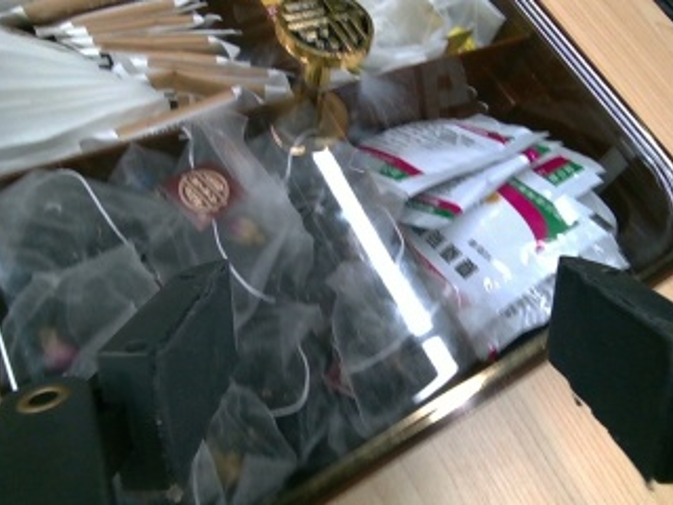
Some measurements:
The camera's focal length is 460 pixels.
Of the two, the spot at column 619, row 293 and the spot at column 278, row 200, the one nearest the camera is the spot at column 619, row 293.
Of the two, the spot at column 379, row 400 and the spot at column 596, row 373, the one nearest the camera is the spot at column 596, row 373.
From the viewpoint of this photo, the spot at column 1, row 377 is 5 inches away.
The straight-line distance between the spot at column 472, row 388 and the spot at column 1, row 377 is 5 inches.
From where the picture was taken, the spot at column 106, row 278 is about 5 inches away.
